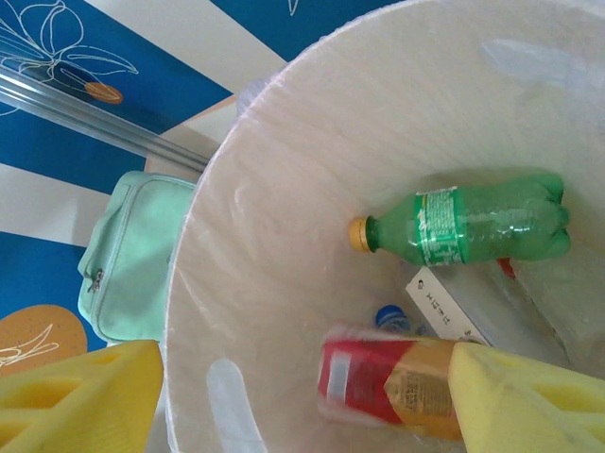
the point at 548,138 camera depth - 197 mm
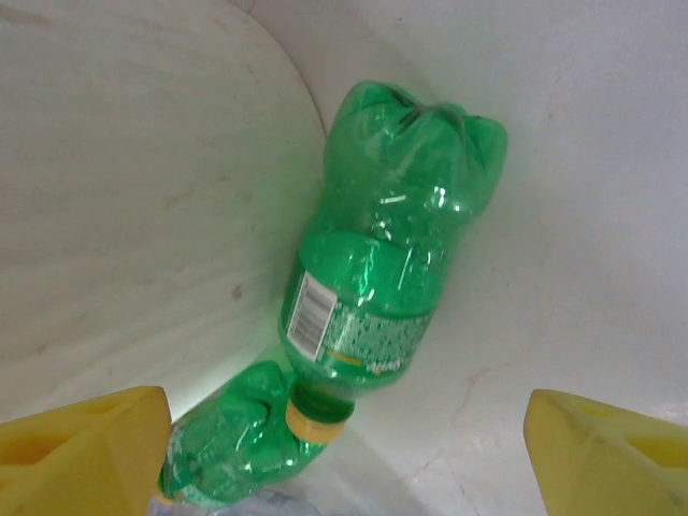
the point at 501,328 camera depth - 181 mm
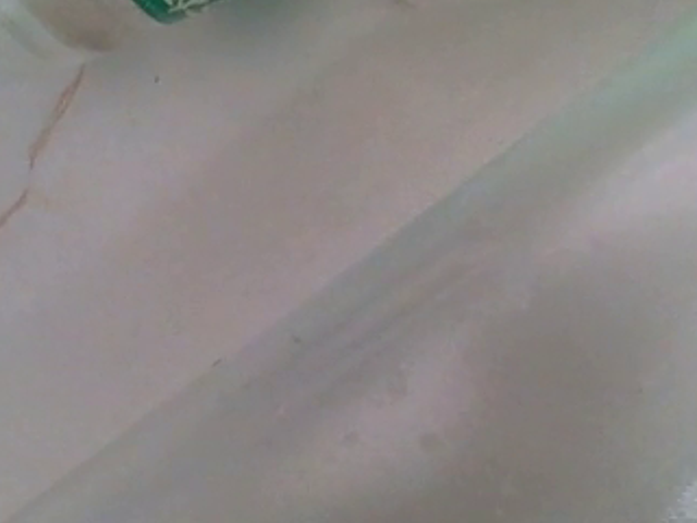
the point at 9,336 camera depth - 158 mm
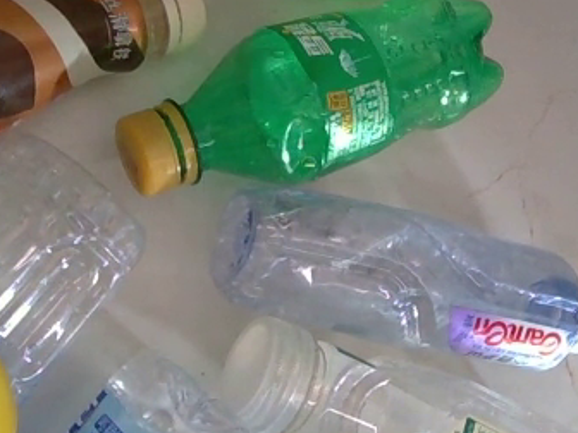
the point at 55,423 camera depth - 253 mm
